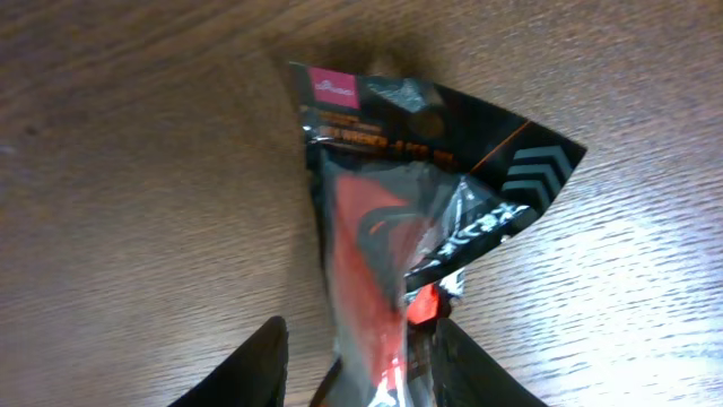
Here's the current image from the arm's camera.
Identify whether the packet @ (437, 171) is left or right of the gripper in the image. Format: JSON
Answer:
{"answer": "right"}
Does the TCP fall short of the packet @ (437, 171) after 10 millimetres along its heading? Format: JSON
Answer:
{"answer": true}
